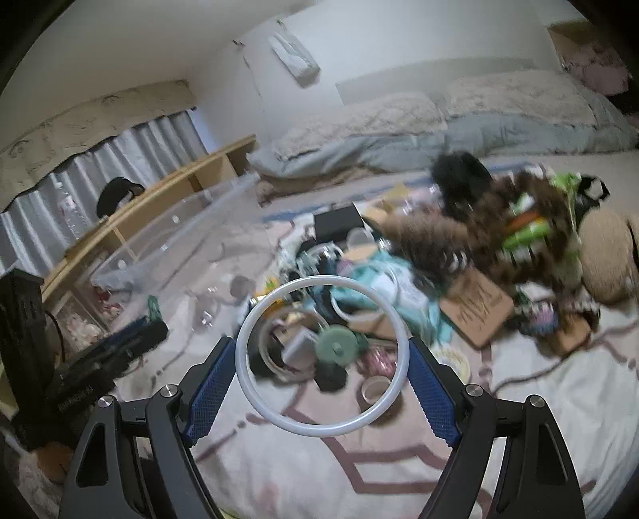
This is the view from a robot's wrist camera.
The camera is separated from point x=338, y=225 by 458 millimetres.
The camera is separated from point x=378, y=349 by 253 millimetres.
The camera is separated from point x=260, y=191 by 994 millimetres.
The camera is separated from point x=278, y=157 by 918 millimetres.
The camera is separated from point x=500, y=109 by 549 millimetres.
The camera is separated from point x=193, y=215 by 598 millimetres.
